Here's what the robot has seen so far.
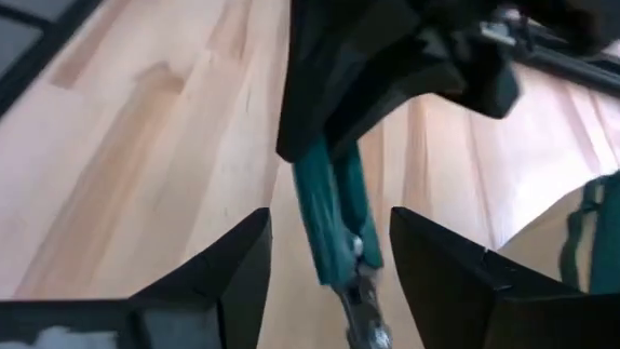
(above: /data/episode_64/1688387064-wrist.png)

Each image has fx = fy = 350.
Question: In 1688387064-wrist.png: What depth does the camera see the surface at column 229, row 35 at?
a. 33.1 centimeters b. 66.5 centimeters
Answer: a

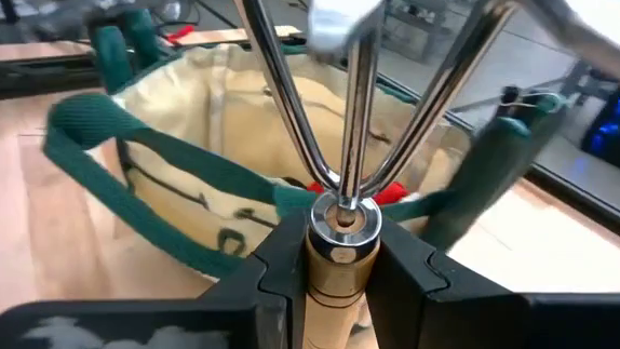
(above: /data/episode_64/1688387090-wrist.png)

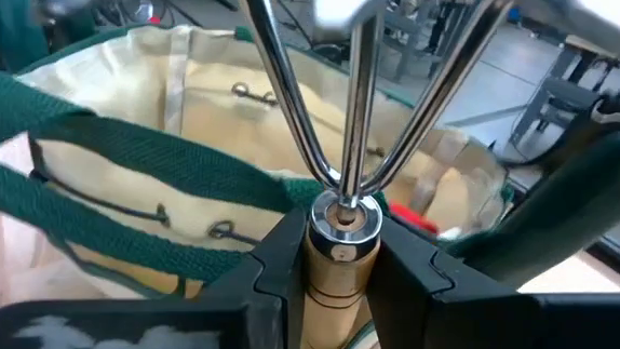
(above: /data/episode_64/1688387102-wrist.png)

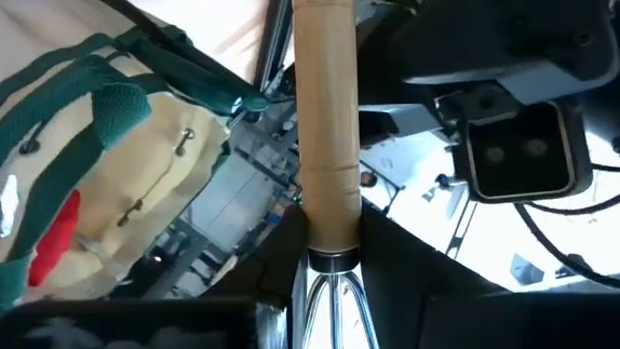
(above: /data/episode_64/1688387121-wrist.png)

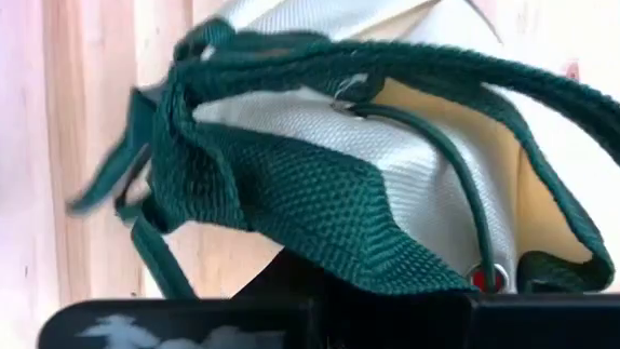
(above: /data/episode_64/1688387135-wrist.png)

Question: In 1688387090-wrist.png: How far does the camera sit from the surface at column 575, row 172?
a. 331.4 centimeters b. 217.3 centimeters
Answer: b

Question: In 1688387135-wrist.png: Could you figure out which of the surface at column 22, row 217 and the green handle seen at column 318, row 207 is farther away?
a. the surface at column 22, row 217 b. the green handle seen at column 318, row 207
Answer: a

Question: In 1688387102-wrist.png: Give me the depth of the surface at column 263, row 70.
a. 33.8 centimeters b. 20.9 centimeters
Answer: b

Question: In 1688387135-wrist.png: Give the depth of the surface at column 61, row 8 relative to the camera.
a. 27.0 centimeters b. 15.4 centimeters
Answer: a

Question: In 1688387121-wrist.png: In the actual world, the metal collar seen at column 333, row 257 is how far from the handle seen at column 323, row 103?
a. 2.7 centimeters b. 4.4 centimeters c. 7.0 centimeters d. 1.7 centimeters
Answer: b

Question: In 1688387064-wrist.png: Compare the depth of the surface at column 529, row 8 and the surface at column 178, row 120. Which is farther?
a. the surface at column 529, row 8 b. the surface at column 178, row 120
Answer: b

